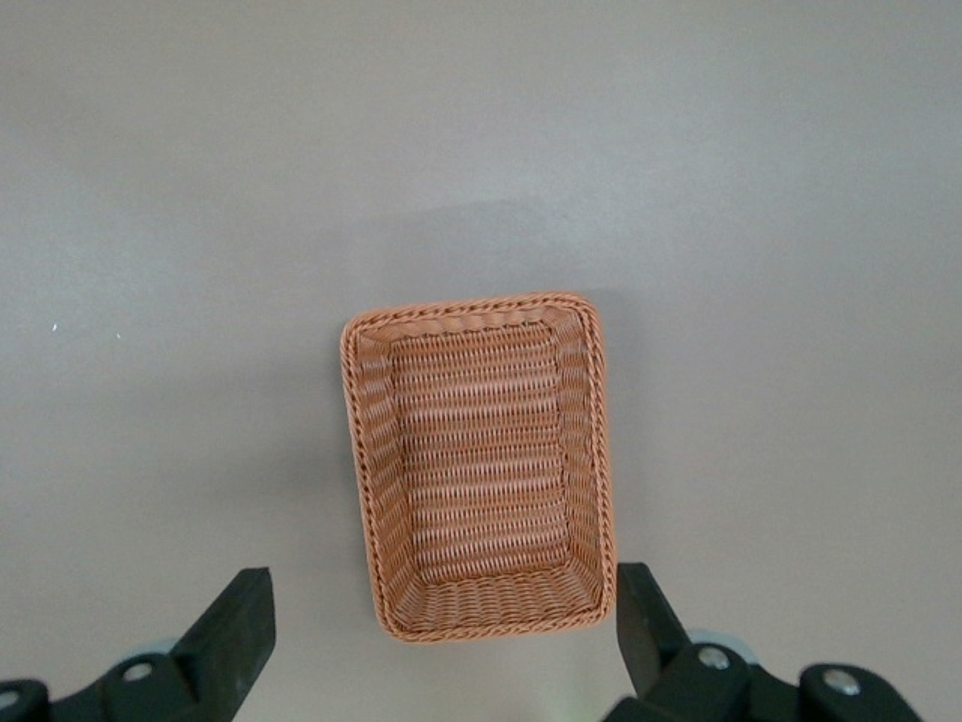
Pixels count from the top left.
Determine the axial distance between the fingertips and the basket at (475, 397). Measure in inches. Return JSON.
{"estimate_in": 17.1}
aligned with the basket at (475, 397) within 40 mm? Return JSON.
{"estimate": true}
